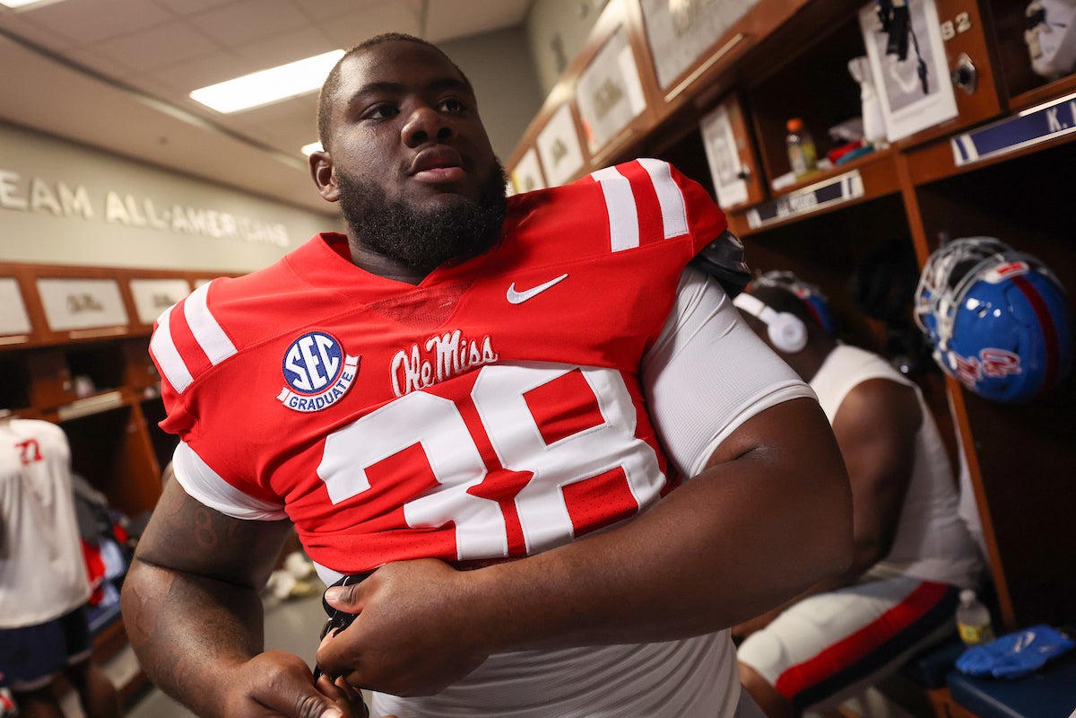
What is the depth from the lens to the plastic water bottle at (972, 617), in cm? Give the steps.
Edge pixels: (967, 589), (978, 645)
Real span parallel to the image plane ≈ 14.0 cm
Span in the image = sqrt((978 - 967)^2 + (645 - 589)^2) = 57 px
Focal length ≈ 690 px
Distance from the camera = focal length * real span / span in the image = 690 * 14.0 / 57 = 169.5 cm
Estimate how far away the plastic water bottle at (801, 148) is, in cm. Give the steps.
Edge pixels: (792, 118), (804, 177)
Real span parallel to the image plane ≈ 18.0 cm
Span in the image = sqrt((804 - 792)^2 + (177 - 118)^2) = 60 px
Distance from the camera = focal length * real span / span in the image = 690 * 18.0 / 60 = 207.0 cm
